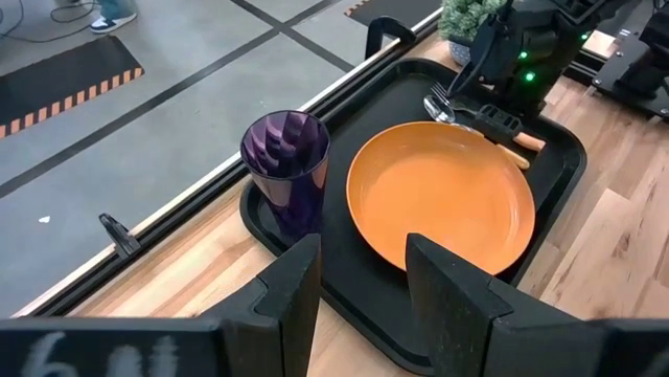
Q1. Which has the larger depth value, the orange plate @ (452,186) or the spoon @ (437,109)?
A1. The spoon.

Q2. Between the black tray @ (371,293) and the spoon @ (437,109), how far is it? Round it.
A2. Approx. 0.34 m.

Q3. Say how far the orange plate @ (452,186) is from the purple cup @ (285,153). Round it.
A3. Approx. 0.26 m.

